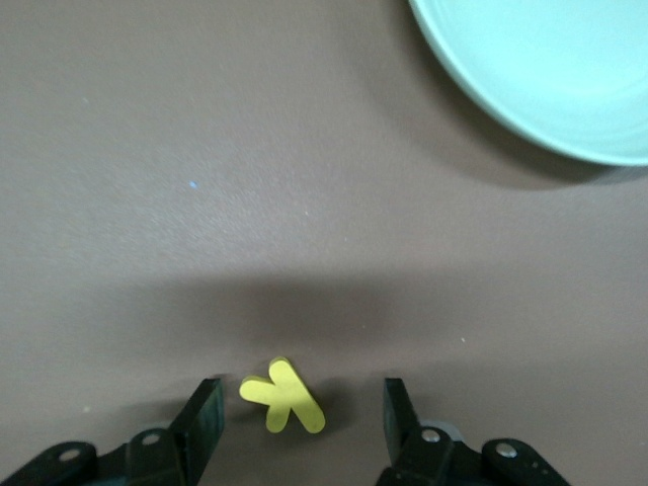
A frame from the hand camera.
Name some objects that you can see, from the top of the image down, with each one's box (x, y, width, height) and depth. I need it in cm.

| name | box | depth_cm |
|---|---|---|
| turquoise plate | [410, 0, 238, 166] | 18.3 |
| yellow letter K | [240, 356, 85, 77] | 15.9 |

